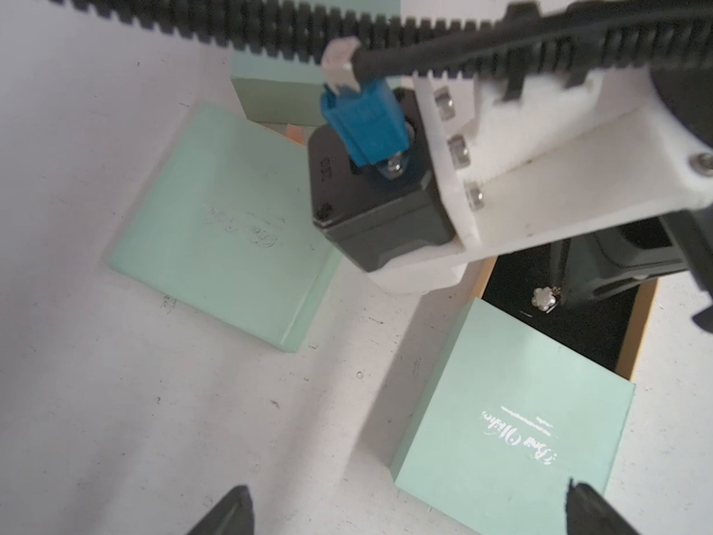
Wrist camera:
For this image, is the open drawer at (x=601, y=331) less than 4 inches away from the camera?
No
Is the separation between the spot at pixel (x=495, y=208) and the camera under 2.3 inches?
No
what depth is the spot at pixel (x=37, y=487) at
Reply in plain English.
Maybe 7.7 inches.
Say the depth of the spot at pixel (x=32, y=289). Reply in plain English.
The camera is 8.5 inches from the spot at pixel (x=32, y=289).
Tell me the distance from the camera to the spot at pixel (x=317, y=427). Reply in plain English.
Approximately 8.1 inches.
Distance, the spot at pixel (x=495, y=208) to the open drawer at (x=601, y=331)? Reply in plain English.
I get 6.7 inches.
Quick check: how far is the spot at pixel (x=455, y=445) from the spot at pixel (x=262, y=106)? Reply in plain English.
Looks like 7.6 inches.
